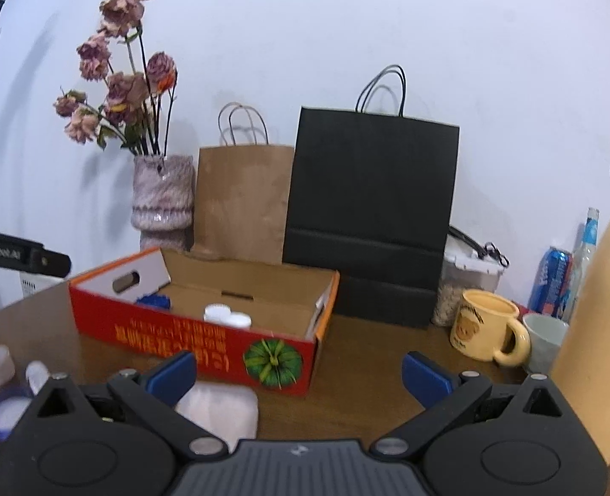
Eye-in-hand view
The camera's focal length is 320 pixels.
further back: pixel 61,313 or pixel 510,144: pixel 510,144
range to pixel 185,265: 0.54 metres
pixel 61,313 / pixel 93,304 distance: 0.15 metres
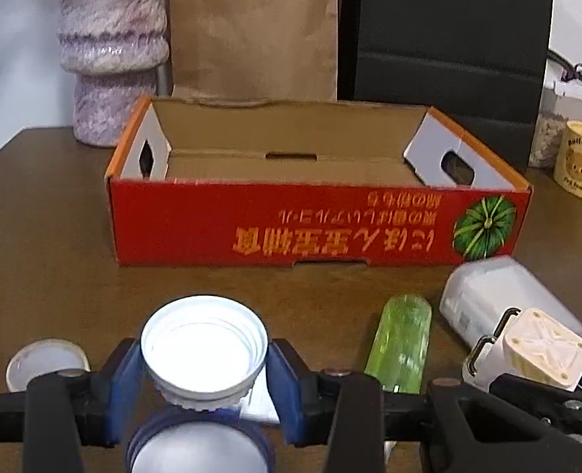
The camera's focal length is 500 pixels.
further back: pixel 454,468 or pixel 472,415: pixel 472,415
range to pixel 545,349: 0.19 metres
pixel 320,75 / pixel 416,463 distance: 0.47 metres
